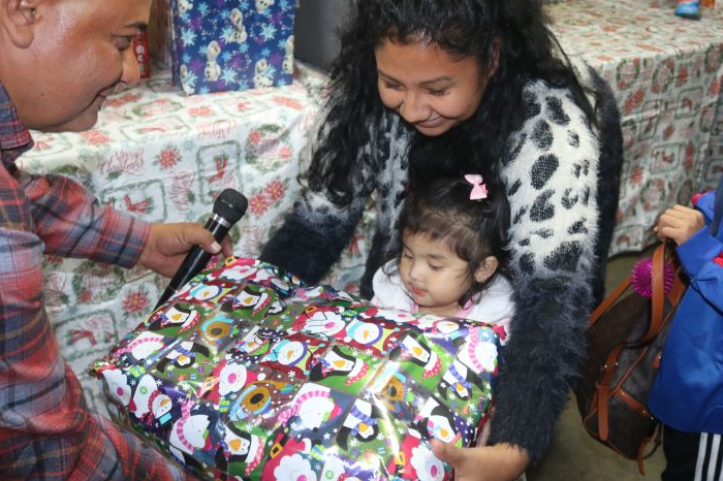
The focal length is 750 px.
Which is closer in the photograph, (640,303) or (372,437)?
(372,437)

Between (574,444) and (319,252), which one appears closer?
(319,252)

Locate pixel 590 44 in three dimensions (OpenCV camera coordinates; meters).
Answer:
(0.80, -0.68, 2.55)

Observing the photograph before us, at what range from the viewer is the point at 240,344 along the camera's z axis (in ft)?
3.47

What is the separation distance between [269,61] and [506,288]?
3.00 feet

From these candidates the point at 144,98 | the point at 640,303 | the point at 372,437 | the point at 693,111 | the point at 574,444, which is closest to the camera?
the point at 372,437

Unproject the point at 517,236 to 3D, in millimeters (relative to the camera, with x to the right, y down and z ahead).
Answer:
(254, -6, 1199)

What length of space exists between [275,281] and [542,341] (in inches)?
17.0

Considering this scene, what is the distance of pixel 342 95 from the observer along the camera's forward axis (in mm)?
1422

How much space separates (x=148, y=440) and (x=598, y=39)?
218cm

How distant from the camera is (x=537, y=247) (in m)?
1.16

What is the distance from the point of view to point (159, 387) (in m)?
1.00

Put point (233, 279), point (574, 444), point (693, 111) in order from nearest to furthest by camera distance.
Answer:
point (233, 279) < point (574, 444) < point (693, 111)

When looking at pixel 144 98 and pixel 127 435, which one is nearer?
pixel 127 435

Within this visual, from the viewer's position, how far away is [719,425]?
1.37m

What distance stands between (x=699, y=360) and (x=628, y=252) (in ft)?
5.98

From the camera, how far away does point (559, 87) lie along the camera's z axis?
1.26 meters

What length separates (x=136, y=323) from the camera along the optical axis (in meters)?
1.86

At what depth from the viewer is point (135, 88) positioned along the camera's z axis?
1.87 m

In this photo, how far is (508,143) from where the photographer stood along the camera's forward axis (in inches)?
49.4

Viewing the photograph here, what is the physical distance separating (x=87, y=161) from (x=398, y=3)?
769 mm

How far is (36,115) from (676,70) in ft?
7.68

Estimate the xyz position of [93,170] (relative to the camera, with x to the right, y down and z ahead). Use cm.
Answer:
(-56, -15, 157)
